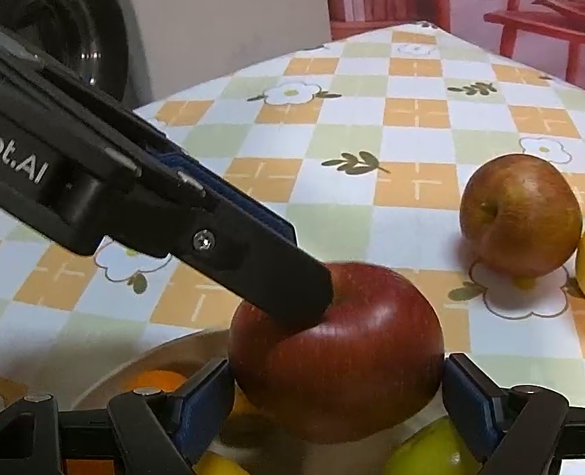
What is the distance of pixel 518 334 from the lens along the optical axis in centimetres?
22.1

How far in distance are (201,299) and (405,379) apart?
6.53 inches

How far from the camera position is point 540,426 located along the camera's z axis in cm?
7.7

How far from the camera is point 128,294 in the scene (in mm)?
283

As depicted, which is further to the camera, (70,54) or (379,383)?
(70,54)

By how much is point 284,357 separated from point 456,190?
227 mm

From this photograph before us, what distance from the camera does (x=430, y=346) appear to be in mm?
131

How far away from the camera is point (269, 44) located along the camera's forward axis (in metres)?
1.222

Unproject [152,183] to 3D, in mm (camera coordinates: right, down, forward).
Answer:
(-30, -11, 104)

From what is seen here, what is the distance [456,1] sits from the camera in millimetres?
750

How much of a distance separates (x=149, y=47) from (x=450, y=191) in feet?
3.949

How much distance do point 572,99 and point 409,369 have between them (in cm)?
40.1

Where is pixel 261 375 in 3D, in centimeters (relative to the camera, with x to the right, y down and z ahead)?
(-0.9, 3.6, 13.0)

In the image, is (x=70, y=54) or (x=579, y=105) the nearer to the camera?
(x=579, y=105)

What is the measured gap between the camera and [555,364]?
20.3 cm

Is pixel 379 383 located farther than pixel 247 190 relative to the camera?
No

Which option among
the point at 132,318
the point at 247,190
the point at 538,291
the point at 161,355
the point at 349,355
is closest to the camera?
the point at 349,355

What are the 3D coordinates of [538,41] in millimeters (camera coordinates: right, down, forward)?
(424, -348, 758)

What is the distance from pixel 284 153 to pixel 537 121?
0.702 ft

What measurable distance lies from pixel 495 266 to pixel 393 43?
0.408 m

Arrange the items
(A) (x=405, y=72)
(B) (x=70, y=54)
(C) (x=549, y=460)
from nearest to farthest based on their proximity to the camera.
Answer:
(C) (x=549, y=460)
(A) (x=405, y=72)
(B) (x=70, y=54)

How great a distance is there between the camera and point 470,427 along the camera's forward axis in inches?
4.15

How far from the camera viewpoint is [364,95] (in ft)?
1.457
